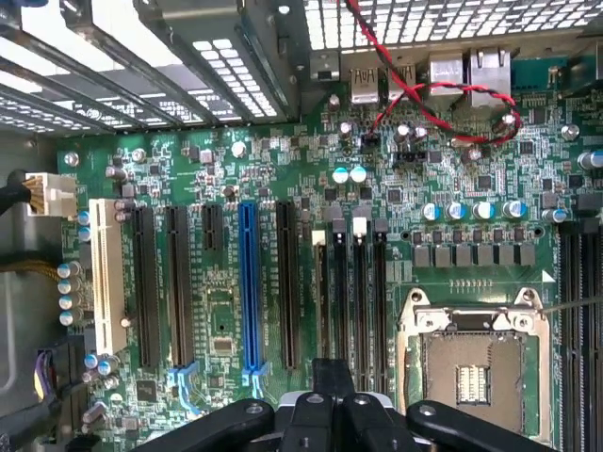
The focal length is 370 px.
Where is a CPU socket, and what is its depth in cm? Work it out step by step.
Location: (471, 367)
Edge pixels: (398, 364), (549, 364)
Size in the image = 549 - 398 = 151 px
Physical size ≈ 7.7 cm
Depth = focal length × physical size / size in the image = 370 × 7.7 / 151 = 18.9 cm
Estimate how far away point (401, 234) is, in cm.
19.8
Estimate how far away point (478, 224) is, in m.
0.193
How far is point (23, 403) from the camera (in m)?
0.197
